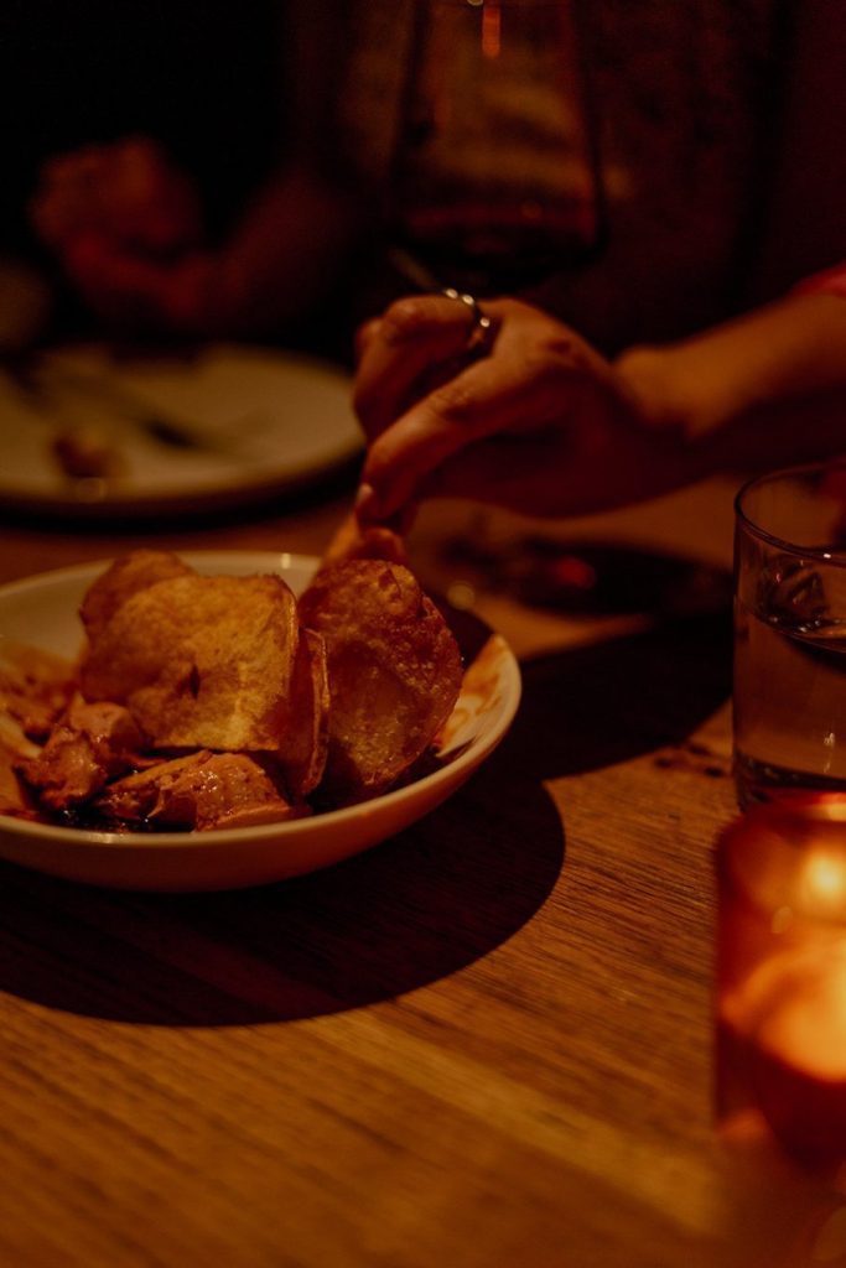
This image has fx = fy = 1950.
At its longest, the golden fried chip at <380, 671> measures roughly 63 millimeters.
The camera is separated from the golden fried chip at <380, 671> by 533 millimeters.
